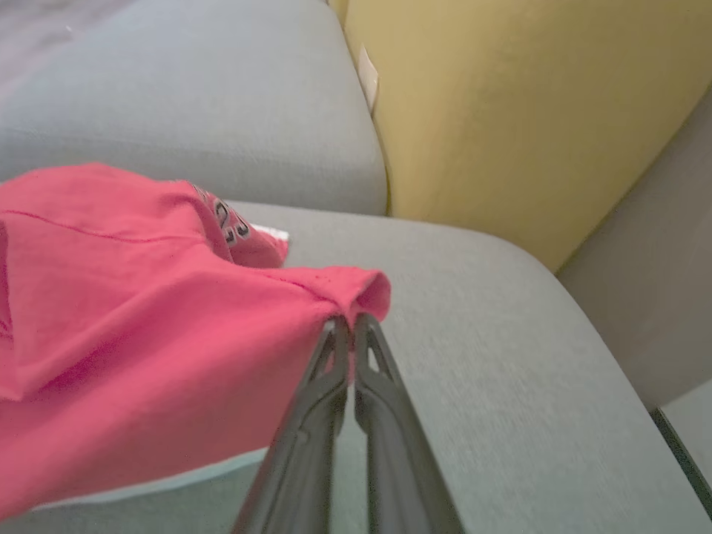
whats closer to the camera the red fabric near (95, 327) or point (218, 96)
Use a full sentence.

Of the red fabric near (95, 327) and point (218, 96), the shallower in depth is the red fabric near (95, 327).

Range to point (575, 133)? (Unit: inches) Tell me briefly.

Looking through the camera, point (575, 133) is about 17.9 inches away.

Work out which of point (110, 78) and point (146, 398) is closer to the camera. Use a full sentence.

Of point (110, 78) and point (146, 398), the camera is closer to point (146, 398).

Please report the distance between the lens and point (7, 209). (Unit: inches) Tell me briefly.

The camera depth at point (7, 209) is 5.3 inches.

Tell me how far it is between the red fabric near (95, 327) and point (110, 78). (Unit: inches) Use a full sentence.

The Euclidean distance from the red fabric near (95, 327) to point (110, 78) measures 22.0 inches.

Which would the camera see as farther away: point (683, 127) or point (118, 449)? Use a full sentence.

Between point (683, 127) and point (118, 449), the greater distance from the camera belongs to point (683, 127).

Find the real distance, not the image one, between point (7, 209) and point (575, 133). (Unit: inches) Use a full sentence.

In the real scene, point (7, 209) and point (575, 133) are separated by 20.8 inches, point to point.

